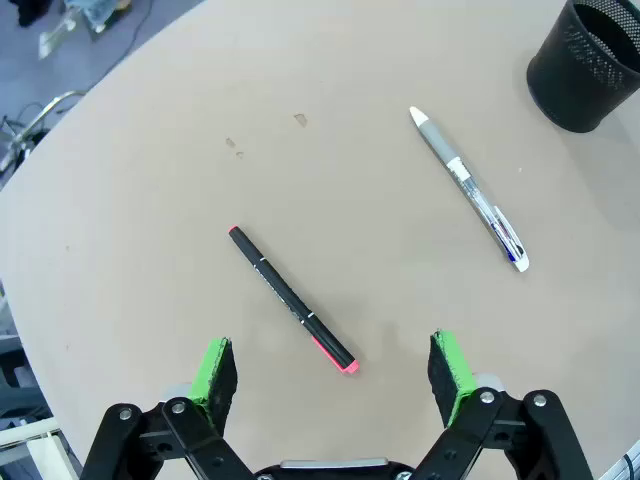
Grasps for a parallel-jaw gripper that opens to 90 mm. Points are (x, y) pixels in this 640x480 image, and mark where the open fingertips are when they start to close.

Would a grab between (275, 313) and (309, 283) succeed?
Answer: Yes

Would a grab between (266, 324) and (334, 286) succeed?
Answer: Yes

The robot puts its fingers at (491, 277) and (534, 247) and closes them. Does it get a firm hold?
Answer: No

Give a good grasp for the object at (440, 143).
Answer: [[451, 201], [485, 177]]

